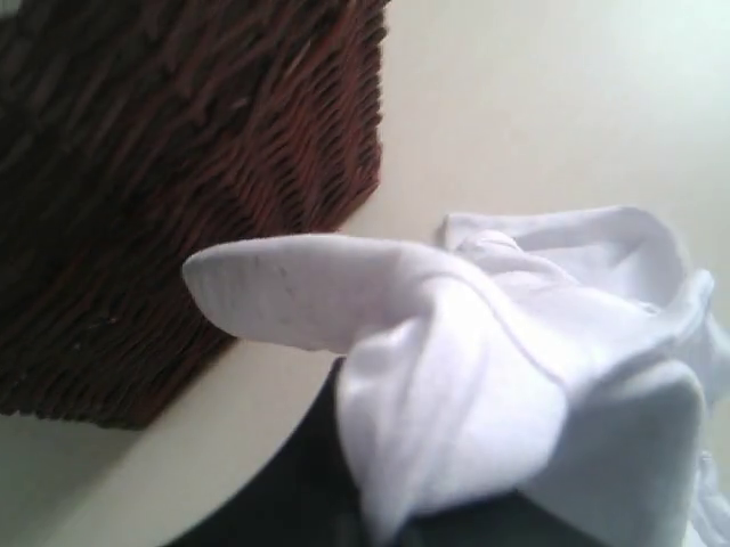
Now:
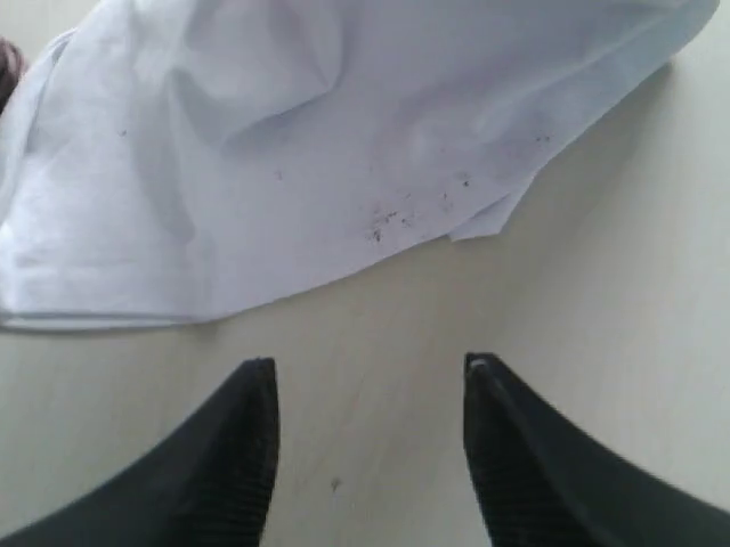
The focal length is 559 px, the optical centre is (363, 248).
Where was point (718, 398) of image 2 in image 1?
out of view
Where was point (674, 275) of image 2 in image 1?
out of view
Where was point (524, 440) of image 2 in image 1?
on the gripper
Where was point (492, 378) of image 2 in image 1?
on the gripper
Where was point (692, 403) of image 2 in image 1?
out of view
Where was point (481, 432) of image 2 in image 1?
on the gripper
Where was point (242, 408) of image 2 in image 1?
on the gripper
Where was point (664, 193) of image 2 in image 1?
out of view
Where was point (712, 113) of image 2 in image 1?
out of view
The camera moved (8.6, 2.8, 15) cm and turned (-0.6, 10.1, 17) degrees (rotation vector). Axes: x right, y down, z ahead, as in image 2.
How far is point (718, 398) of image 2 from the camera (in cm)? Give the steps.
In image 1: out of view, so can't triangulate
Depth ≈ 24.5 cm
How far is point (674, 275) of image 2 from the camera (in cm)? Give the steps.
In image 1: out of view, so can't triangulate
Depth ≈ 26.1 cm
